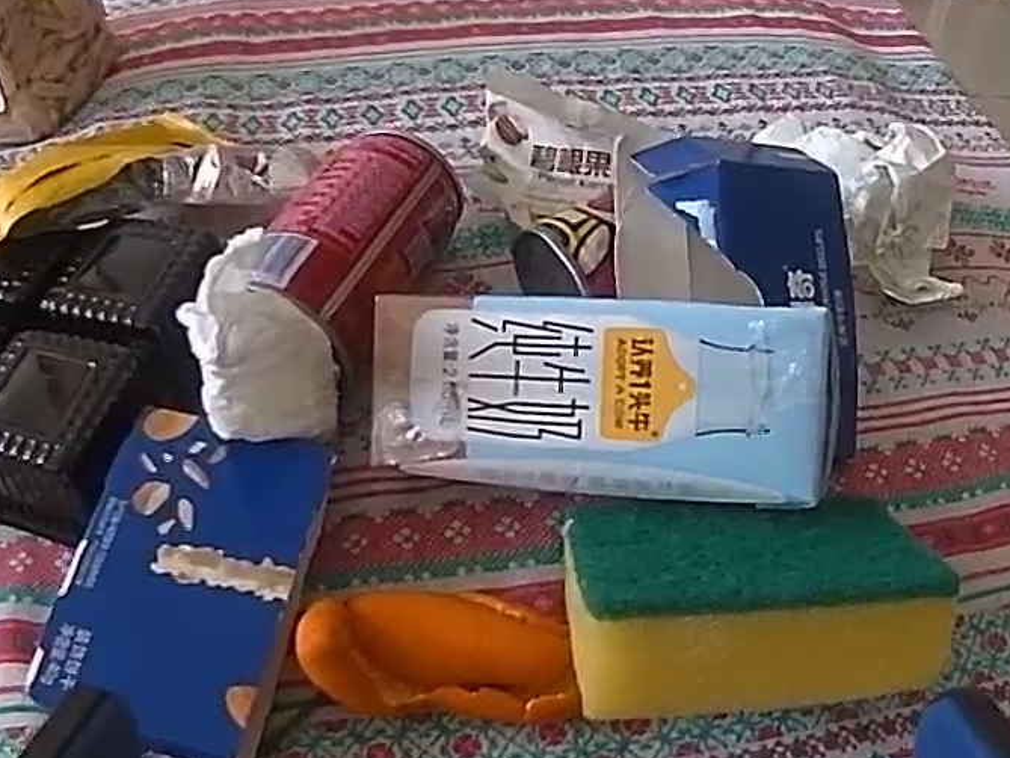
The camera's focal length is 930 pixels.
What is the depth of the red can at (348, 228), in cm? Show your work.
True size ≈ 4.7 cm
Edges: (295, 194), (421, 277)
Size in the image = √((421 − 295)² + (277 − 194)²) = 151 px
Depth = focal length × true size / size in the image = 930 × 4.7 / 151 = 28.9 cm
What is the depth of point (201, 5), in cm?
43.6
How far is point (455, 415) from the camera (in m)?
0.236
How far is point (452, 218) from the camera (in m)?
0.304
